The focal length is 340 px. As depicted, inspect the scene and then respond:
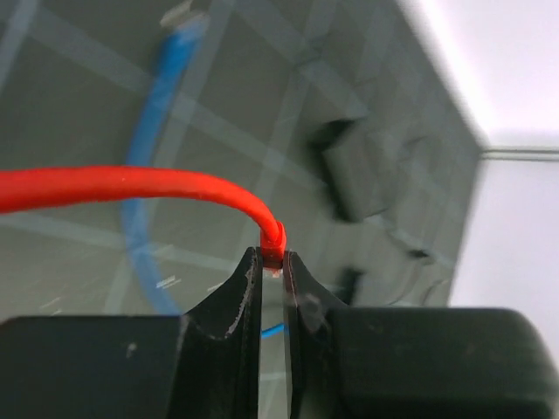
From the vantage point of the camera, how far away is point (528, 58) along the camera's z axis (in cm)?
52.7

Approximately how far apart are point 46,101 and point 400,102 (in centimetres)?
43.0

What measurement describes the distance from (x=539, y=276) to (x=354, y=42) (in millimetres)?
682

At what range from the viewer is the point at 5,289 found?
0.634ft

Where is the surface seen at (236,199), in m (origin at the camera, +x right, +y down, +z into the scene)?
(-0.013, -0.003, 0.099)

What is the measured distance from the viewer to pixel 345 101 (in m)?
0.392

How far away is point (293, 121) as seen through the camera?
13.31 inches

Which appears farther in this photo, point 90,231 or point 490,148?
point 490,148

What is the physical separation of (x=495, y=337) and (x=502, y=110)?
810 millimetres

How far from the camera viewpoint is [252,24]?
284 millimetres

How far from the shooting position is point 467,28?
1.661 feet

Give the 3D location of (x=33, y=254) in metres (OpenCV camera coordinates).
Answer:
(-0.146, 0.025, 0.200)

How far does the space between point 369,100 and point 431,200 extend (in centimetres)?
28.8

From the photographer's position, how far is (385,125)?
0.464 metres

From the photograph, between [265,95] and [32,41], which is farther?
[265,95]

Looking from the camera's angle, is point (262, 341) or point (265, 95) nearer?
point (265, 95)

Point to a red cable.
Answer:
[131,188]

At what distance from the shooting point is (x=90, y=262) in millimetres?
224
